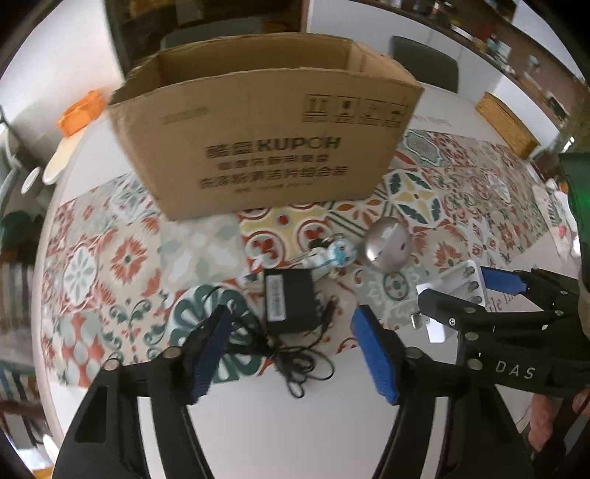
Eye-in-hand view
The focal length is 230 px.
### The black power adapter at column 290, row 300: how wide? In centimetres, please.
4.3 cm

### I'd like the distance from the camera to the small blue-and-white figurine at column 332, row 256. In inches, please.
7.8 in

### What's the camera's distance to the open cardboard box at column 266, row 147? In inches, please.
6.2 in

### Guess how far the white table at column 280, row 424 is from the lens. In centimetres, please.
15.5 cm

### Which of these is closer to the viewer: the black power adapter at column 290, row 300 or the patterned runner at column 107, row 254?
The black power adapter

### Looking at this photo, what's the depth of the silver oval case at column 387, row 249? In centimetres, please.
19.8 cm

